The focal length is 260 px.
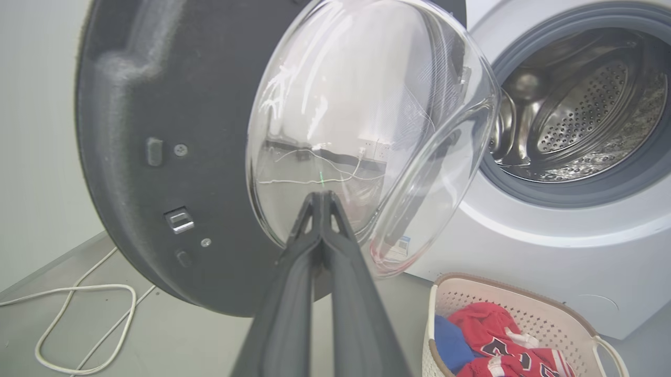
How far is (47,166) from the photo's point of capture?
2.001 ft

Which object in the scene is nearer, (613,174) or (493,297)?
(613,174)

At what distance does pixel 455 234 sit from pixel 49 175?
100.3 cm

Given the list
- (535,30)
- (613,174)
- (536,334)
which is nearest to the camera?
(535,30)

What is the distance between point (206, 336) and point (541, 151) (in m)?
1.05

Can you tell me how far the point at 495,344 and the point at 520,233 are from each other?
8.93 inches

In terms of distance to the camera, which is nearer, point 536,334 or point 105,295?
point 536,334

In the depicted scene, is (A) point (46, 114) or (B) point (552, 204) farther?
(A) point (46, 114)

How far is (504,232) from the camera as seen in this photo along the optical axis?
533 mm

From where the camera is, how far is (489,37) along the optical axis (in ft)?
1.34

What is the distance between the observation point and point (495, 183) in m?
0.51

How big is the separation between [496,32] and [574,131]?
0.56 metres

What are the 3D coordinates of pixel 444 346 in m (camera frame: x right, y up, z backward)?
(0.220, -0.329, -0.499)

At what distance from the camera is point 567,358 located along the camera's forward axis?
0.46m

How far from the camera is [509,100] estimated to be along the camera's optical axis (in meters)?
0.74

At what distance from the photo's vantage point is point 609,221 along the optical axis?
457 mm

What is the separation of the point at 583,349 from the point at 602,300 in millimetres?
150

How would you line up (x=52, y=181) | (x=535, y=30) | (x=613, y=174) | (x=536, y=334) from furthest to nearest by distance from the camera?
(x=52, y=181) > (x=536, y=334) > (x=613, y=174) > (x=535, y=30)

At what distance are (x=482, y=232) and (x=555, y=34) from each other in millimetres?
378

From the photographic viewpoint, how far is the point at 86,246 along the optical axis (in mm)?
768

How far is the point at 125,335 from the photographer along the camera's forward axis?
0.56 meters

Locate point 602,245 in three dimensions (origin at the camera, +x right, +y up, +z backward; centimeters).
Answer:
(51.3, -12.4, -46.5)

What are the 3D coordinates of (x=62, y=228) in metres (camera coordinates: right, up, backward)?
(-0.751, -0.131, -0.682)
